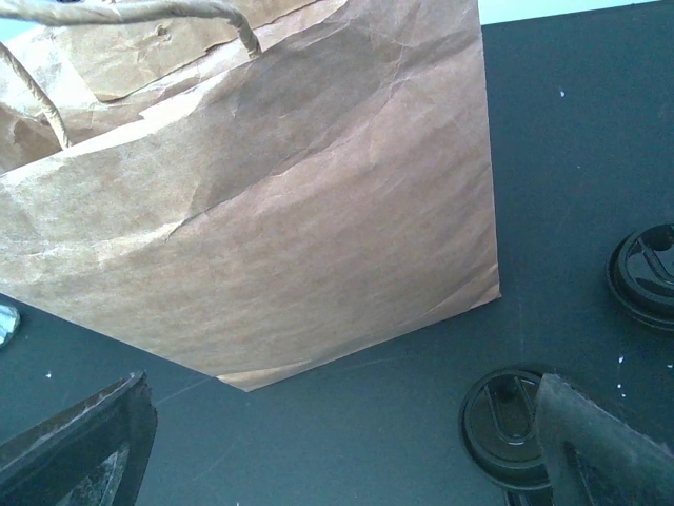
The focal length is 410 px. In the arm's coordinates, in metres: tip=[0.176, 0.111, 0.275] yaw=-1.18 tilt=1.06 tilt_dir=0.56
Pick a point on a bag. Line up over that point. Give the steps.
Bag: at (289, 216)
Where the gripper would land: (449, 485)
Error right in the image ≈ -0.039 m
Error up in the image ≈ 0.095 m
Image right, in the arm's axes = (cos(yaw), sin(yaw)) = (cos(-1.18), sin(-1.18)) = (0.381, -0.925)
Image up, in the arm's axes = (-sin(yaw), cos(yaw)) = (0.925, 0.381)
Move = error right × image right + error up × image up = -0.039 × (0.381, -0.925) + 0.095 × (0.925, 0.381) = (0.073, 0.072) m
New position = tip + move = (0.176, 0.111) + (0.073, 0.072) = (0.249, 0.183) m
Distance to move = √(0.073² + 0.072²) = 0.103 m
Already lined up (within 0.02 m)? 0.103 ≥ 0.02, so no
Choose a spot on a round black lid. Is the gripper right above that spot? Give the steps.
Round black lid: at (639, 271)
Where the gripper would land: (449, 485)
Error right in the image ≈ 0.164 m
Error up in the image ≈ 0.135 m
Image right, in the arm's axes = (cos(yaw), sin(yaw)) = (cos(-1.18), sin(-1.18)) = (0.381, -0.925)
Image up, in the arm's axes = (-sin(yaw), cos(yaw)) = (0.925, 0.381)
Move = error right × image right + error up × image up = 0.164 × (0.381, -0.925) + 0.135 × (0.925, 0.381) = (0.187, -0.100) m
New position = tip + move = (0.176, 0.111) + (0.187, -0.100) = (0.363, 0.011) m
Distance to move = √(0.187² + (-0.100)²) = 0.212 m
Lined up (within 0.02 m)? 0.212 ≥ 0.02, so no
